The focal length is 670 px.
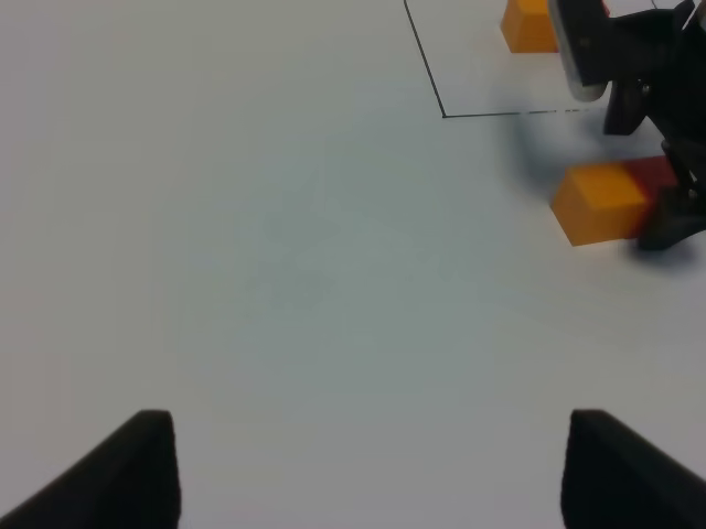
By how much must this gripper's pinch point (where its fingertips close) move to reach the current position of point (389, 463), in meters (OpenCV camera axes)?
(0.014, 0.077, 0.245)

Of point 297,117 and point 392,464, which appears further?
point 297,117

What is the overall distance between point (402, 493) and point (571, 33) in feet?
0.900

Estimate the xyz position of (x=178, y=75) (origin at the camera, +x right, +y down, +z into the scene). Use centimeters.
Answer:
(-14.8, -15.9, 55.2)

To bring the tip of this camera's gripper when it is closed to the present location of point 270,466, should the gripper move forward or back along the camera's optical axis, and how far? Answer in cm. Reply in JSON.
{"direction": "forward", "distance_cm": 23.9}

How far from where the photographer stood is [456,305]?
17.20 inches

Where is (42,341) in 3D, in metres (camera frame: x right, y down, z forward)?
(-0.186, 0.043, 0.397)

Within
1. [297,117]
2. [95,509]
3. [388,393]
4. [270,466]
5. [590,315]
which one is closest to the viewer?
[95,509]

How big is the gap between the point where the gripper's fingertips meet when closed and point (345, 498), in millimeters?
250

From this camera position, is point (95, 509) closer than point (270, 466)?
Yes

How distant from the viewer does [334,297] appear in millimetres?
433

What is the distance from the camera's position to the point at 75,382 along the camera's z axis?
0.383m

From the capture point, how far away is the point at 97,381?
1.261ft

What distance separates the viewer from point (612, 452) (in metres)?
0.105

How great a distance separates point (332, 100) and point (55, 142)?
213 mm

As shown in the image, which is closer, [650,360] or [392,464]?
[392,464]

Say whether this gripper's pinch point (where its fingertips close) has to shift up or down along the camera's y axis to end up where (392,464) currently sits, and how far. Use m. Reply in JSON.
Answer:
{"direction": "down", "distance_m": 0.078}

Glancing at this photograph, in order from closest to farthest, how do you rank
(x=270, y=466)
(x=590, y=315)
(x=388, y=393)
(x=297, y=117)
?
(x=270, y=466) → (x=388, y=393) → (x=590, y=315) → (x=297, y=117)

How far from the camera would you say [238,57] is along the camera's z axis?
0.573 m

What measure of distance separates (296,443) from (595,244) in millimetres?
257

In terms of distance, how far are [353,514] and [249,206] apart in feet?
0.736

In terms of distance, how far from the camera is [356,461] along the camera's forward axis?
0.369 meters

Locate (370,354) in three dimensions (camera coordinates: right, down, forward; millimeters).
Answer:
(7, 53, 410)

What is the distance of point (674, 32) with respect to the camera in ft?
1.266

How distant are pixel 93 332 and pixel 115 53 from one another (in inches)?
10.75

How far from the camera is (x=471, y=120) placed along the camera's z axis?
1.803 ft

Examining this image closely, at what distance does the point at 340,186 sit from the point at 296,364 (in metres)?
0.151
